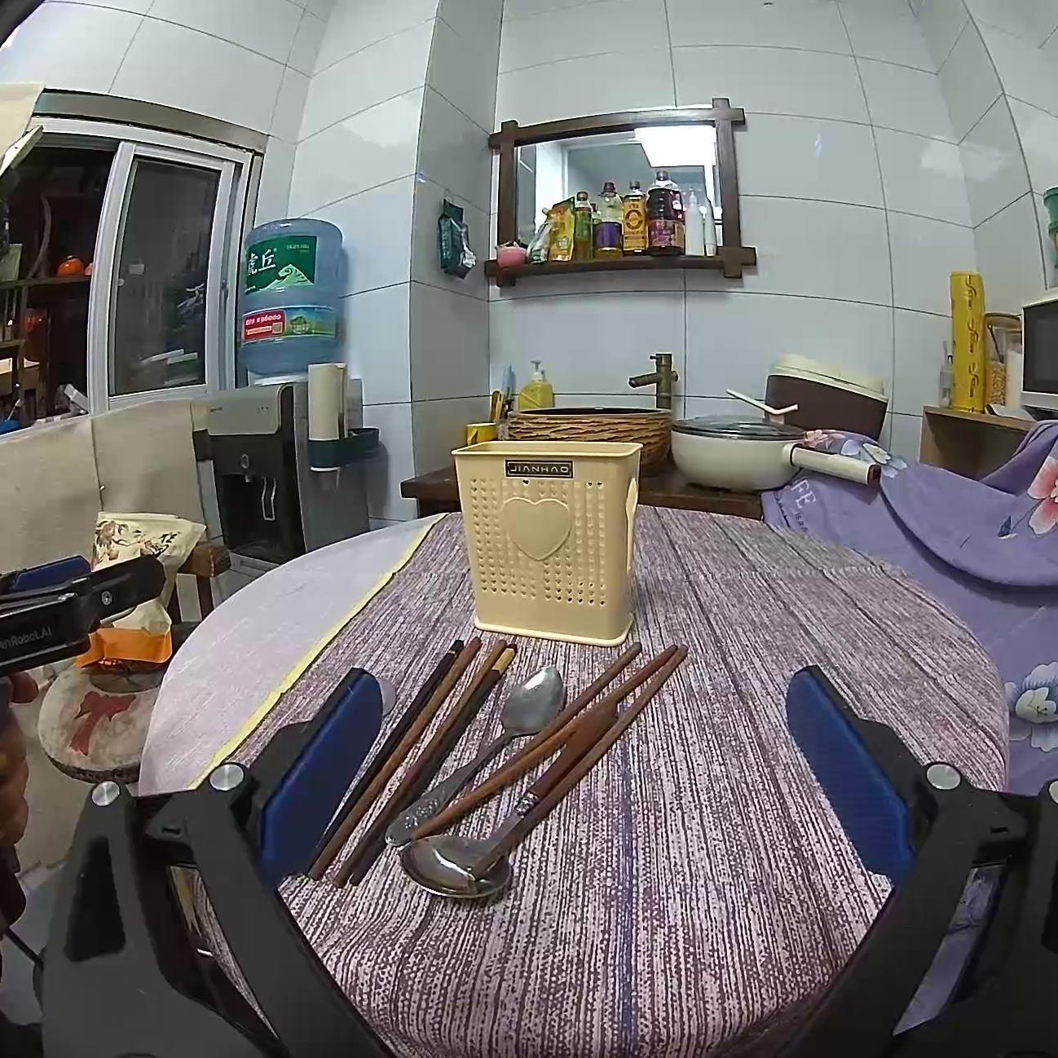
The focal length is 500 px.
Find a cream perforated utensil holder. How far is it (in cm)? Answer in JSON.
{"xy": [547, 511], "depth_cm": 37.8}
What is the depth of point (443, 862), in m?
0.18
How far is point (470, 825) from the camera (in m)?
0.21
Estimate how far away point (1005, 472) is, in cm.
64.0
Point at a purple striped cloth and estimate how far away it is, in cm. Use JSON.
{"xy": [692, 897], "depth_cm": 16.9}
